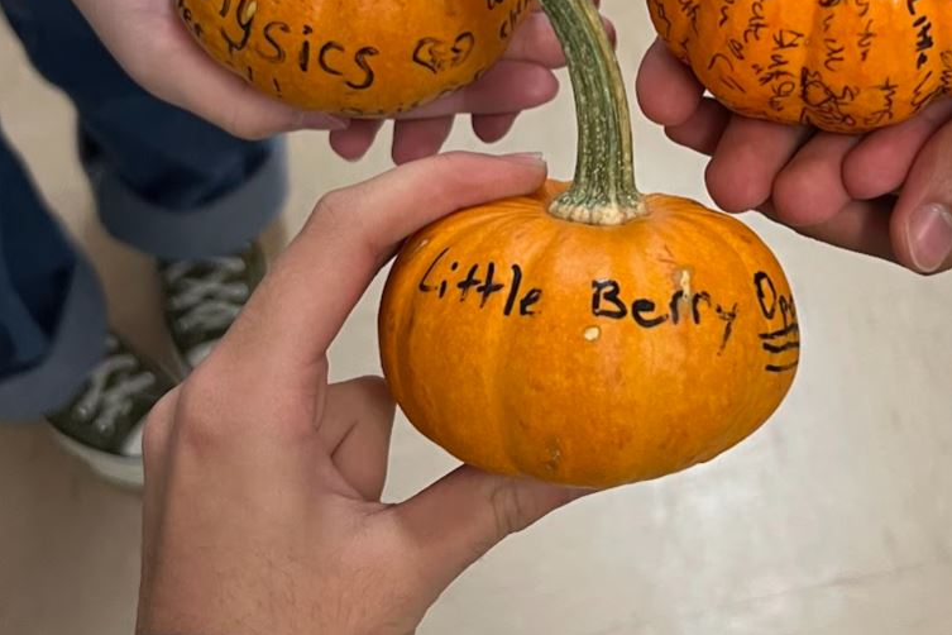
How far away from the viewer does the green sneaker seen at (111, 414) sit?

Roughly 138.4 cm.

